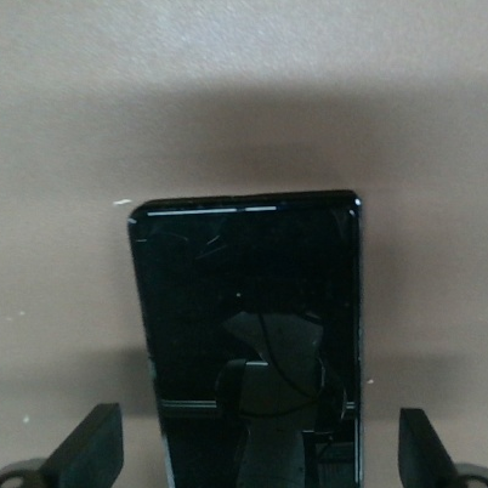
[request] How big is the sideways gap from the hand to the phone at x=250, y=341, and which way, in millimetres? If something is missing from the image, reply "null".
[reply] left 3
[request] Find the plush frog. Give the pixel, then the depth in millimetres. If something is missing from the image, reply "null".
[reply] null
